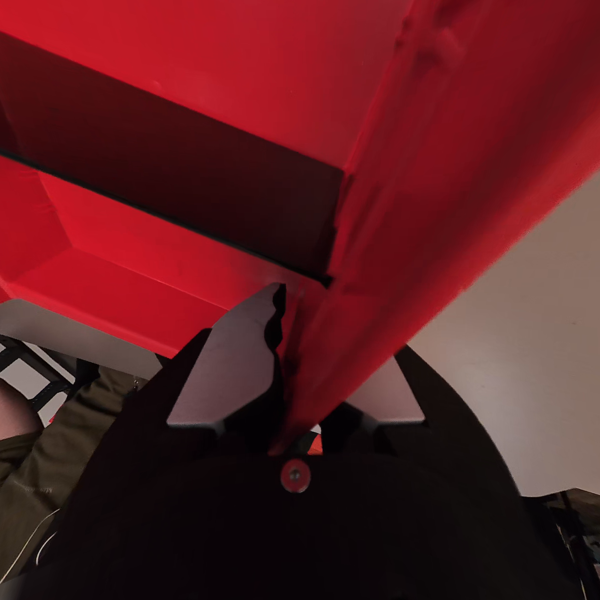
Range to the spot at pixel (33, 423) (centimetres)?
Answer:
45.8 cm
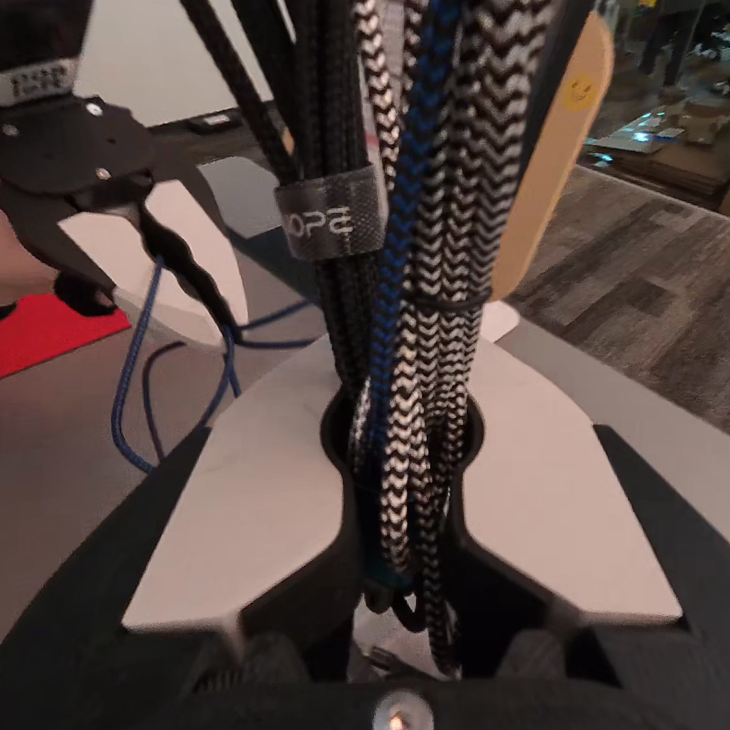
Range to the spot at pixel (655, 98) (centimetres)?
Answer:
376.3 cm
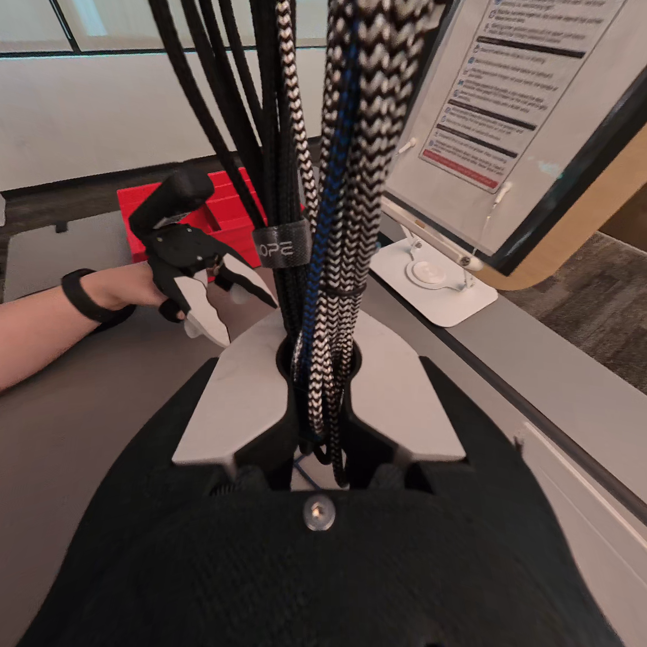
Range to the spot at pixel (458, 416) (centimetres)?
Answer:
7.3 cm
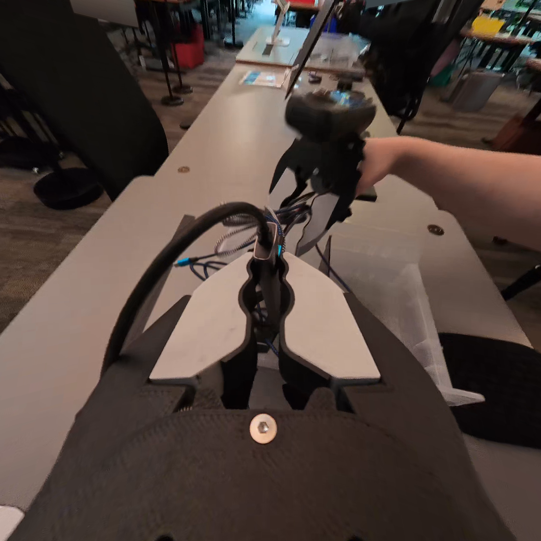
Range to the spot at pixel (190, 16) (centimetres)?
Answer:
343.4 cm
